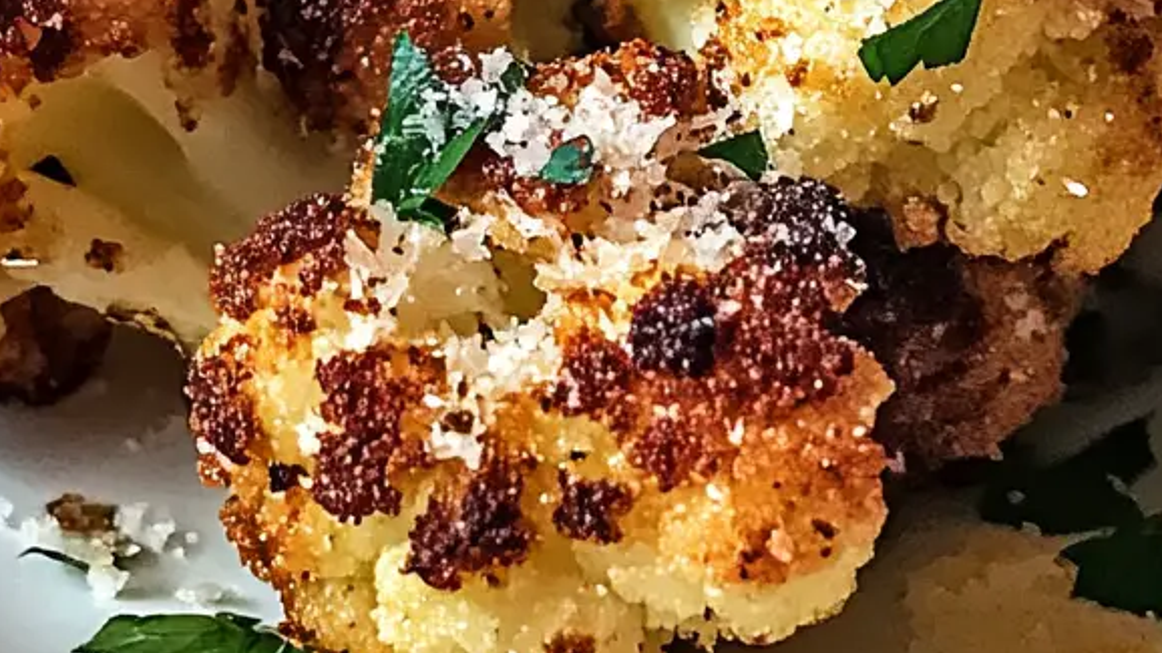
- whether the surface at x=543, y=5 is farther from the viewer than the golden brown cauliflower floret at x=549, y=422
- yes
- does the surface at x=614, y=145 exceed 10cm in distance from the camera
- yes
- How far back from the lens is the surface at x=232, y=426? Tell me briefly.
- 25.7cm or so.
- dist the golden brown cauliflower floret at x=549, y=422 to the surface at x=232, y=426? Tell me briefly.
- Around 2.4cm, point to point.
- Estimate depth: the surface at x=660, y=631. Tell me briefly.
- It's 25.2cm away.
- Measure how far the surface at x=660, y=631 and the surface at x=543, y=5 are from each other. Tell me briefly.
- Estimated: 5.9cm.
